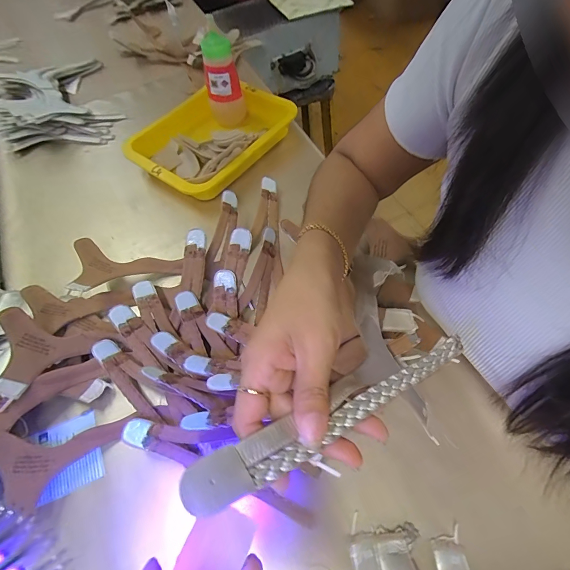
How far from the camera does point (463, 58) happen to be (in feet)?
0.724

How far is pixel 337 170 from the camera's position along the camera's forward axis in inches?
14.30

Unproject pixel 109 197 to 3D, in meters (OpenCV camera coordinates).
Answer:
(-0.287, -0.143, 0.564)

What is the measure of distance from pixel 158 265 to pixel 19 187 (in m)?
0.313

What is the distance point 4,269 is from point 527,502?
2.270 feet

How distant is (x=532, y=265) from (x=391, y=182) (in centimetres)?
19.7

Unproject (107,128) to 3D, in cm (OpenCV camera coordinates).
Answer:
(-33.2, -29.1, 64.5)

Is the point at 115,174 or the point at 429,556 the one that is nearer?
the point at 429,556

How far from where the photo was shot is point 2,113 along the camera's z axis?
2.005 feet

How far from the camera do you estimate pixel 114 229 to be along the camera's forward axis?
52.1 centimetres

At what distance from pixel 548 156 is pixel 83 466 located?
1.527 feet

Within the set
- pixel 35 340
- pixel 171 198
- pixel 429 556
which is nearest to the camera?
pixel 429 556

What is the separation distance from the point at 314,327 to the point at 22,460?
33.5 centimetres

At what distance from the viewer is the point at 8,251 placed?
51.0 cm

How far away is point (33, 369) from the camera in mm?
372

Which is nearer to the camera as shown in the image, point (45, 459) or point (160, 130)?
point (45, 459)

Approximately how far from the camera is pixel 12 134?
0.615 meters

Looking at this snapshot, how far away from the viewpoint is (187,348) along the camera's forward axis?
0.389m

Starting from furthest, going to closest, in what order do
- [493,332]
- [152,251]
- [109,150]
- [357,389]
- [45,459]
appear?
[109,150] → [152,251] → [45,459] → [493,332] → [357,389]

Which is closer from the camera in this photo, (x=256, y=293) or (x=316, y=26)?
(x=256, y=293)

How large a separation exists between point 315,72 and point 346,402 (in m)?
0.955

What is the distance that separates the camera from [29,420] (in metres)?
0.379

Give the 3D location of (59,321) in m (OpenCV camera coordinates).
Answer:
(-0.271, 0.044, 0.412)
